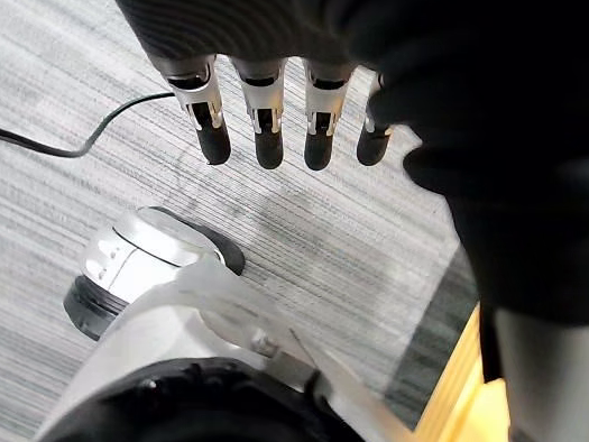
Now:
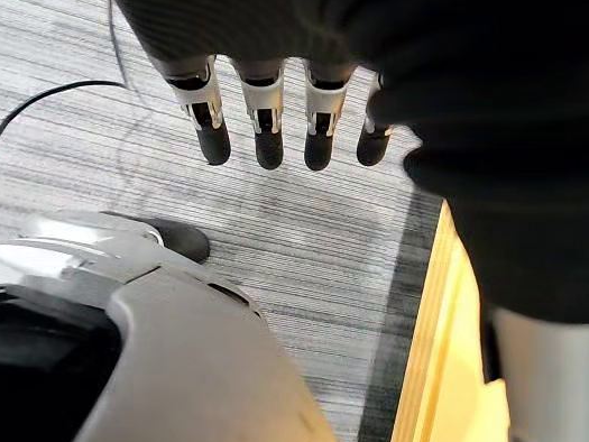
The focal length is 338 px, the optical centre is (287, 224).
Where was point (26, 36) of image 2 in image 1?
hidden
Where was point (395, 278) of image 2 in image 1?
[411, 346]
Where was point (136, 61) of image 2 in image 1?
[229, 80]
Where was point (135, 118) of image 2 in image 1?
hidden
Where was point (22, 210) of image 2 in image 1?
[88, 186]
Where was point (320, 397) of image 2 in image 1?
out of view
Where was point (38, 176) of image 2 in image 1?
[112, 159]
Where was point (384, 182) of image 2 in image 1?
[424, 250]
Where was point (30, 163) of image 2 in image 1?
[109, 145]
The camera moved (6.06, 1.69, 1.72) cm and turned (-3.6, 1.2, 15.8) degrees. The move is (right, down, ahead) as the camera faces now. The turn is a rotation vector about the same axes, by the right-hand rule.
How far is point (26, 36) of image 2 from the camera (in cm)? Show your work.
Same point in image 1: hidden, so can't triangulate
Depth by eye ≈ 48.7 cm
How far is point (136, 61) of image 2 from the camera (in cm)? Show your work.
Same point in image 1: (229, 80)
Lens distortion: small
Without the rotation = (229, 80) rotated by (3.6, -1.2, -15.8) degrees = (179, 77)
Shift in x = 179 - 136 = 43 px
Pixels from centre = 179 - 287 = -108 px
Depth = (focal length × move right - pixels from centre × move ahead) / shift = (338 × 6.06 - (-108) × 1.72) / 43 = (2048.28 - (-185.76)) / 43 = 2234.04 / 43 = 52.0 cm
